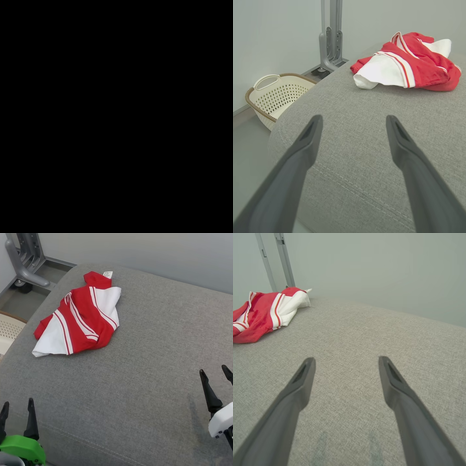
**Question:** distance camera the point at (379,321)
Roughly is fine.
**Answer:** 34 centimetres

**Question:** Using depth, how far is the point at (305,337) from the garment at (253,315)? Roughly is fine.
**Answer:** 13 centimetres

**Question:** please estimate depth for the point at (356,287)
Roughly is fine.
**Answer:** 74 centimetres

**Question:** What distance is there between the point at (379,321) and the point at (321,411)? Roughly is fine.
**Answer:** 22 centimetres

